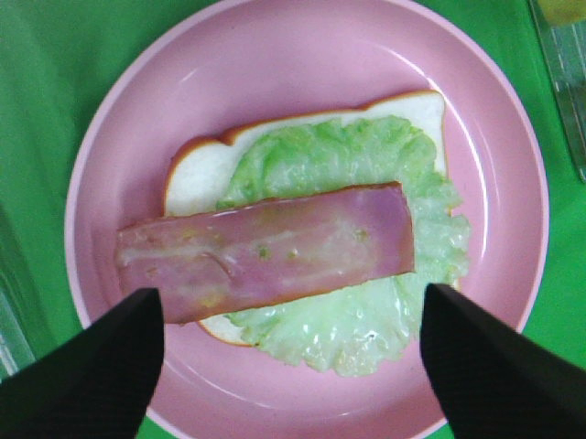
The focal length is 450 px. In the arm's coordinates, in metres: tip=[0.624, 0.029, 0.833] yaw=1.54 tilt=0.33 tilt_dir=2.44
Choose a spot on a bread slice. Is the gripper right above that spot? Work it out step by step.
Bread slice: at (204, 165)
Going straight down, the gripper lands at: (254, 260)
Offset right in the picture ≈ -0.019 m
Offset up in the picture ≈ 0.038 m
Picture right, in the arm's axes = (cos(yaw), sin(yaw)) = (cos(1.54), sin(1.54)) = (0.031, 1.000)
Picture up, in the arm's axes = (-sin(yaw), cos(yaw)) = (-1.000, 0.031)
Move = offset right * picture right + offset up * picture up = -0.019 * (0.031, 1.000) + 0.038 * (-1.000, 0.031) = (-0.039, -0.018) m
Target = tip + move = (0.624, 0.029) + (-0.039, -0.018) = (0.585, 0.011) m
Distance to move = sqrt((-0.039)^2 + (-0.018)^2) = 0.043 m
Lined up (within 0.02 m)? 0.043 >= 0.02, so no
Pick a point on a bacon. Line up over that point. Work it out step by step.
Bacon: at (273, 251)
Going straight down, the gripper lands at: (254, 260)
Offset right in the picture ≈ 0.008 m
Offset up in the picture ≈ 0.004 m
Picture right, in the arm's axes = (cos(yaw), sin(yaw)) = (cos(1.54), sin(1.54)) = (0.031, 1.000)
Picture up, in the arm's axes = (-sin(yaw), cos(yaw)) = (-1.000, 0.031)
Move = offset right * picture right + offset up * picture up = 0.008 * (0.031, 1.000) + 0.004 * (-1.000, 0.031) = (-0.004, 0.008) m
Target = tip + move = (0.624, 0.029) + (-0.004, 0.008) = (0.620, 0.037) m
Distance to move = sqrt((-0.004)^2 + 0.008^2) = 0.009 m
Lined up before moving (within 0.02 m)? 0.009 < 0.02, so yes
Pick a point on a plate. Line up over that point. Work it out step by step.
Plate: at (244, 61)
Going straight down, the gripper lands at: (254, 260)
Offset right in the picture ≈ -0.002 m
Offset up in the picture ≈ 0.083 m
Picture right, in the arm's axes = (cos(yaw), sin(yaw)) = (cos(1.54), sin(1.54)) = (0.031, 1.000)
Picture up, in the arm's axes = (-sin(yaw), cos(yaw)) = (-1.000, 0.031)
Move = offset right * picture right + offset up * picture up = -0.002 * (0.031, 1.000) + 0.083 * (-1.000, 0.031) = (-0.083, 0.001) m
Target = tip + move = (0.624, 0.029) + (-0.083, 0.001) = (0.541, 0.030) m
Distance to move = sqrt((-0.083)^2 + 0.001^2) = 0.083 m
Lined up before moving (within 0.02 m)? 0.083 >= 0.02, so no
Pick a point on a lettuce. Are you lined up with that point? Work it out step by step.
Lettuce: at (344, 329)
Going straight down, the gripper lands at: (254, 260)
Offset right in the picture ≈ 0.043 m
Offset up in the picture ≈ -0.035 m
Picture right, in the arm's axes = (cos(yaw), sin(yaw)) = (cos(1.54), sin(1.54)) = (0.031, 1.000)
Picture up, in the arm's axes = (-sin(yaw), cos(yaw)) = (-1.000, 0.031)
Move = offset right * picture right + offset up * picture up = 0.043 * (0.031, 1.000) + (-0.035) * (-1.000, 0.031) = (0.036, 0.042) m
Target = tip + move = (0.624, 0.029) + (0.036, 0.042) = (0.660, 0.071) m
Distance to move = sqrt(0.036^2 + 0.042^2) = 0.055 m
Lined up (within 0.02 m)? 0.055 >= 0.02, so no
